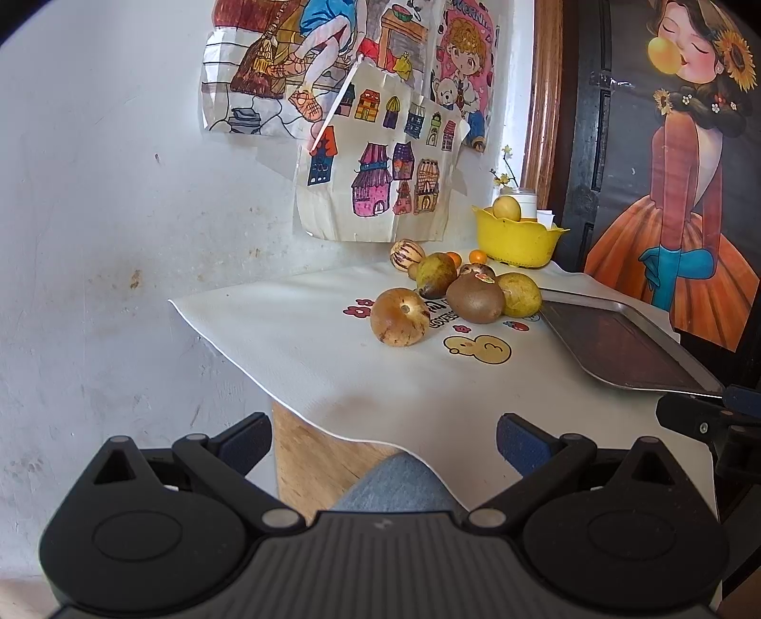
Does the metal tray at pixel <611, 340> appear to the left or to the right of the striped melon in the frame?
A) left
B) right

B) right

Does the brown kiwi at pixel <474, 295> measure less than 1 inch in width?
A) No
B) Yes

A) No

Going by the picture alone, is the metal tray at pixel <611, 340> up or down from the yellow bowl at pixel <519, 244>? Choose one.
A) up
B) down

B) down

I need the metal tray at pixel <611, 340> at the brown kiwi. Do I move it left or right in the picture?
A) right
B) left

B) left

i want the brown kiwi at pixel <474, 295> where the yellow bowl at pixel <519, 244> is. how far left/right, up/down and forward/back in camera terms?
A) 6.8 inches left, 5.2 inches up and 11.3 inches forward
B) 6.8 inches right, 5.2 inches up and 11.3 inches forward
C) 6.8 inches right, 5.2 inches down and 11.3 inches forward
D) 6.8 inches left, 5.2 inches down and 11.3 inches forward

B) 6.8 inches right, 5.2 inches up and 11.3 inches forward

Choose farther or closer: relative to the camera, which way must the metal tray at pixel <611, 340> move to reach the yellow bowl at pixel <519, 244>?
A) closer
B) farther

B) farther

